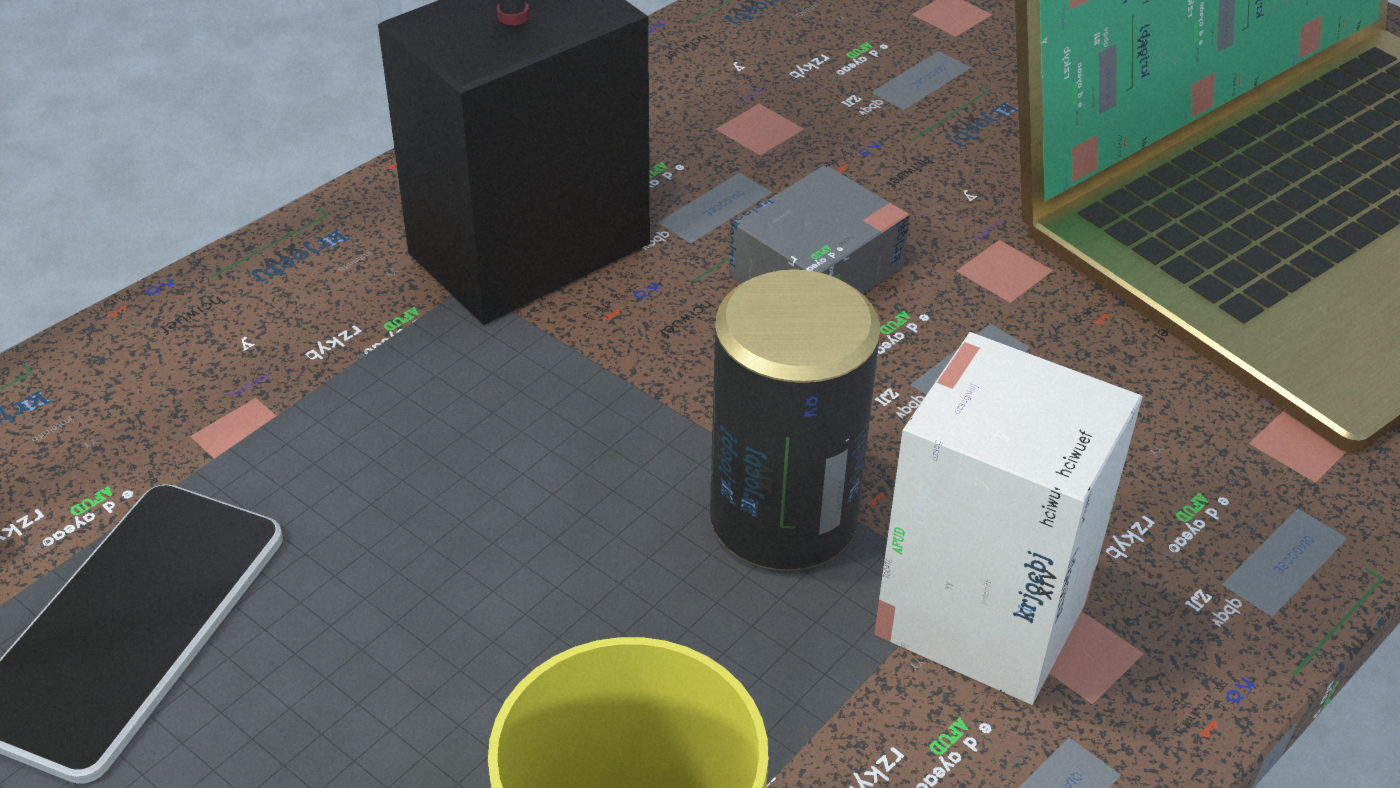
The direct distance between the phone at pixel x=126, y=629 and the box at pixel x=1001, y=513 works out to 36.1 centimeters.
Going straight from the can at pixel x=791, y=417 to the surface at x=502, y=13 covers 25.4 centimeters.
The camera is separated from the box at pixel x=1001, y=513 by 63.8 centimeters.
Between the can at pixel x=791, y=417 and the surface at x=772, y=262, the one that comes first in depth is the can at pixel x=791, y=417.
In camera coordinates, the phone at pixel x=126, y=629 has a depth of 71.0 centimeters.
A straight line from the surface at x=772, y=262 to the surface at x=254, y=516 would be 28.0 centimeters long.
The surface at x=879, y=629 appears at a camera distance of 71.9 centimeters.
The surface at x=198, y=88 and the surface at x=913, y=566 sit about 160.3 centimeters from each other.
